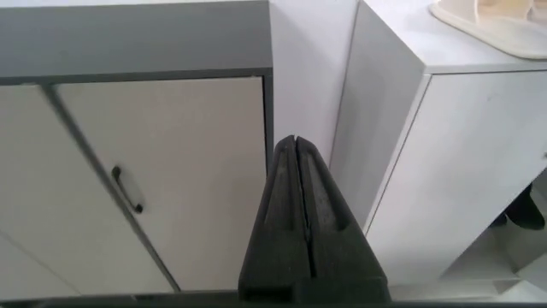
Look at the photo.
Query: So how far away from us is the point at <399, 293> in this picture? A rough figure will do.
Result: 769 mm.
